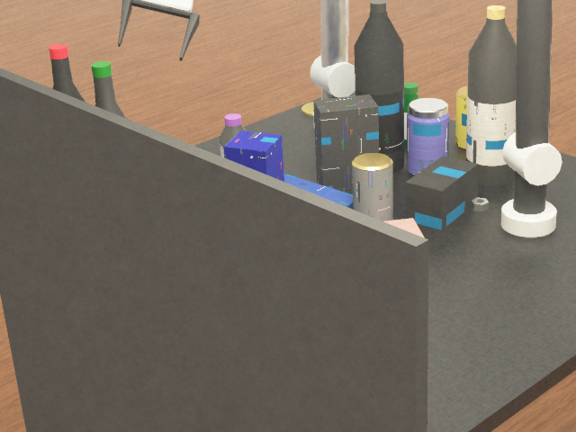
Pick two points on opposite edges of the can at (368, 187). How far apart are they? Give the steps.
Actual span ≈ 6.4 cm
Endpoints: (353, 187), (392, 187)
Span in pixels = 392 − 353 = 39 px
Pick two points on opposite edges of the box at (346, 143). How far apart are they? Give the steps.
Actual span ≈ 16.8 cm
Endpoints: (345, 97), (349, 192)
Span in pixels = √((349 − 345)² + (192 − 97)²) = 95 px
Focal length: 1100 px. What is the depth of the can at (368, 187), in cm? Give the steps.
Depth = focal length × actual span / span in pixels = 1100 × 6.4 / 39 = 180.5 cm
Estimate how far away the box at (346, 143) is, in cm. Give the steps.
Depth = focal length × actual span / span in pixels = 1100 × 16.8 / 95 = 194.5 cm
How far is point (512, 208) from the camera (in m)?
1.793
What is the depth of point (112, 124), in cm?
150.0
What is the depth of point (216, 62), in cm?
515.8
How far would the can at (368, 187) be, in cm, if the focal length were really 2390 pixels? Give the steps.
Depth = focal length × actual span / span in pixels = 2390 × 6.4 / 39 = 392.2 cm
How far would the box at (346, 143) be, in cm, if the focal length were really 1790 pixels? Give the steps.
Depth = focal length × actual span / span in pixels = 1790 × 16.8 / 95 = 316.5 cm
